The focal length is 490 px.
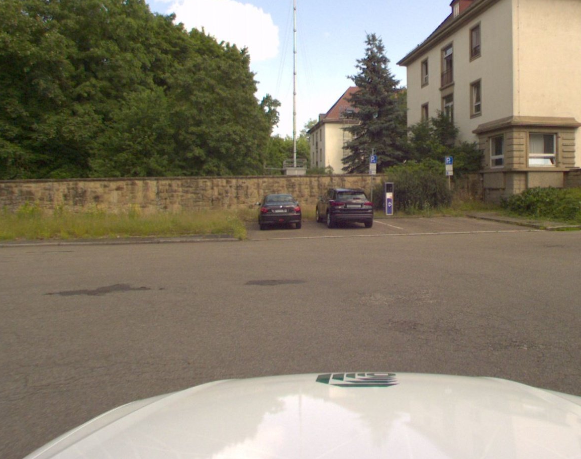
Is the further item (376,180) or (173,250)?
(376,180)

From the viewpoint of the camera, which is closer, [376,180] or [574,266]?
[574,266]

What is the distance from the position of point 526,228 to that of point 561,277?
10.9 meters

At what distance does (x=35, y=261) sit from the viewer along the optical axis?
11.8 m

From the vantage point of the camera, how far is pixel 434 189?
24536 mm

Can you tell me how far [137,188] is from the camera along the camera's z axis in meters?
25.9

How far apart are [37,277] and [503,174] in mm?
23288

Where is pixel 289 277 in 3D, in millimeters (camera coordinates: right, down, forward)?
(30, 756, 8153)

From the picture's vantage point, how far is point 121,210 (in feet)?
81.4

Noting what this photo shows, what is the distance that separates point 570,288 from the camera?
6711 mm

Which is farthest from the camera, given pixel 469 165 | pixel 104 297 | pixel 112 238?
pixel 469 165

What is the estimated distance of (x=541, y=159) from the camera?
25463 mm

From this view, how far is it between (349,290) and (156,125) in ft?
97.3

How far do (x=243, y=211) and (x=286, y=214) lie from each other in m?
4.68

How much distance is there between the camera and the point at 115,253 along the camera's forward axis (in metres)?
13.0

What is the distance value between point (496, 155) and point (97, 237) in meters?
21.0

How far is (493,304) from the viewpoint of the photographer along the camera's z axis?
5960mm

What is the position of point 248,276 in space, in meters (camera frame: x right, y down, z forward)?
(-0.64, 0.75, 8.37)

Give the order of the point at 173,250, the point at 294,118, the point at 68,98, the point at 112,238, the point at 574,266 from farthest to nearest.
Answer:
the point at 294,118
the point at 68,98
the point at 112,238
the point at 173,250
the point at 574,266

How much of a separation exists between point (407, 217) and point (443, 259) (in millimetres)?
14333

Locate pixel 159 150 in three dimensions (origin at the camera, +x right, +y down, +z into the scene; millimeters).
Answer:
(-8972, -5601, 35417)

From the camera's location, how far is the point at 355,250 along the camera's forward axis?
11576 mm

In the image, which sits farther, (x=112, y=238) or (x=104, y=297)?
(x=112, y=238)
